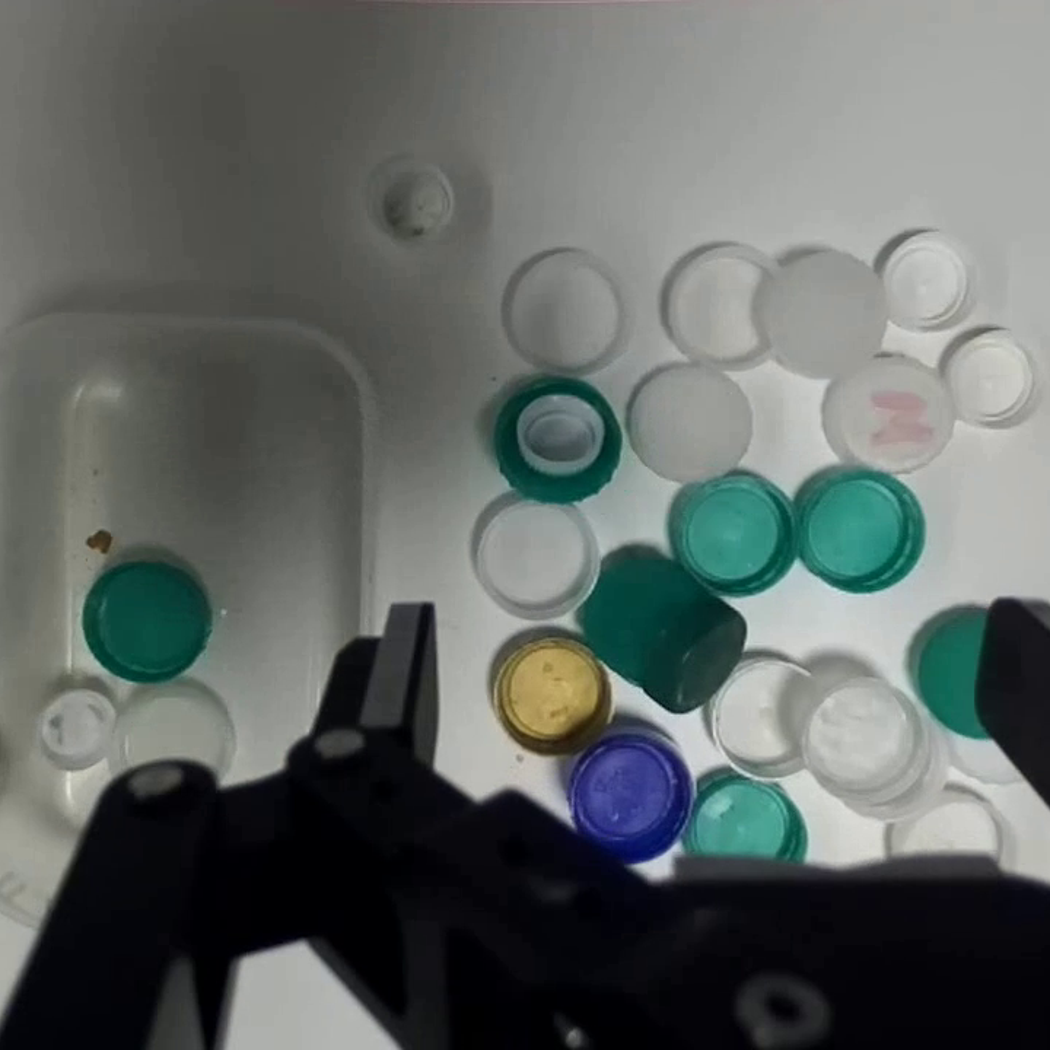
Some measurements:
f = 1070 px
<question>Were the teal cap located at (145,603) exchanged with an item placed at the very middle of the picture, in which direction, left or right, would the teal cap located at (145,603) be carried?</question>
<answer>Right.</answer>
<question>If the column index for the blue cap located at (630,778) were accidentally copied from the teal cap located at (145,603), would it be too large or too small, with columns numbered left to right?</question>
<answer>Too small.</answer>
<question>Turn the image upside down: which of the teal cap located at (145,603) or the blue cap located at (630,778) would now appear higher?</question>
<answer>The blue cap.</answer>
